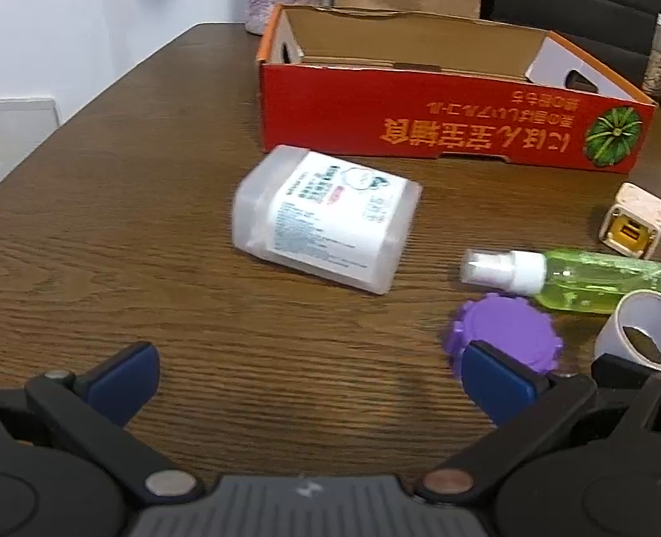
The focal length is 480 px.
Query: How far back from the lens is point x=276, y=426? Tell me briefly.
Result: Close to 18.3 centimeters.
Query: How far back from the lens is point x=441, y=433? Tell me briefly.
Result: Close to 18.4 centimeters.
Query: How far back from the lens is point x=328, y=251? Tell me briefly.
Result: Close to 22.3 centimeters.
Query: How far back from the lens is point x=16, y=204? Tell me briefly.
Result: Close to 28.0 centimeters.
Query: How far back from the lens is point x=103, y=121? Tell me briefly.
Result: Close to 38.1 centimeters.
